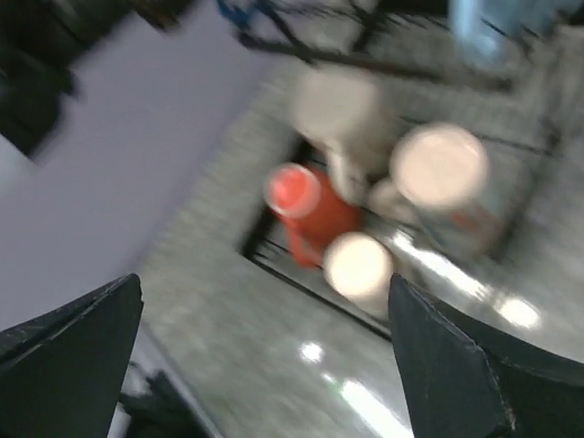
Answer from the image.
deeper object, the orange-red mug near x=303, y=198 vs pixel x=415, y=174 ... The orange-red mug near x=303, y=198
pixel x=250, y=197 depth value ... 68.2 cm
